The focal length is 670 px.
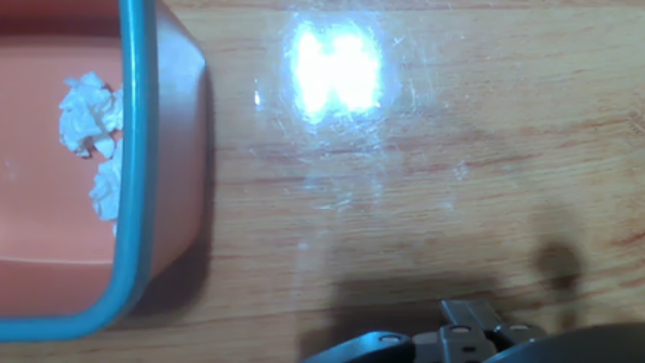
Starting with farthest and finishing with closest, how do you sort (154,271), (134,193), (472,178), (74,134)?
(472,178) → (74,134) → (154,271) → (134,193)

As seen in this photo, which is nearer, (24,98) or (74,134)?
(74,134)

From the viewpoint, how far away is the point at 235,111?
401 millimetres

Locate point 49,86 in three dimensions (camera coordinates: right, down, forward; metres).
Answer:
(-0.159, -0.055, 0.398)

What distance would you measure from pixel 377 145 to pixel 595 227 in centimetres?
13.8

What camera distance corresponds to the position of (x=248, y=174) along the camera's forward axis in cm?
40.2

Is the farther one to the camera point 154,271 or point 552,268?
point 552,268

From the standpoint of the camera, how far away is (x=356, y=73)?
39.7 cm

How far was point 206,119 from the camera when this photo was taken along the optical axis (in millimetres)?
401

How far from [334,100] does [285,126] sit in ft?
0.109

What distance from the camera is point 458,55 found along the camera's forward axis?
15.50 inches

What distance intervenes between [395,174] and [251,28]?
4.79 inches

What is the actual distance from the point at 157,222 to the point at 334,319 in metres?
0.156

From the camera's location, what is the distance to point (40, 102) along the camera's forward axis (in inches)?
15.70

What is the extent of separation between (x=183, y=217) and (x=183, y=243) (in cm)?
2.5

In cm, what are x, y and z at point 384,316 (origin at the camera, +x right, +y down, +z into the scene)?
(3.7, 8.0, 40.0)

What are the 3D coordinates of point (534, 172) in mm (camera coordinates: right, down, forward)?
(126, -5, 394)

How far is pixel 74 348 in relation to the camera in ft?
1.338

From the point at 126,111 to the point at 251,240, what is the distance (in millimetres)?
161

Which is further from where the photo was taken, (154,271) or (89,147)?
(89,147)

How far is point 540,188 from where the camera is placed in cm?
39.4

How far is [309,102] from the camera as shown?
399mm

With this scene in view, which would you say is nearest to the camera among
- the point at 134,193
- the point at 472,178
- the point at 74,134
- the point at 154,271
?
the point at 134,193
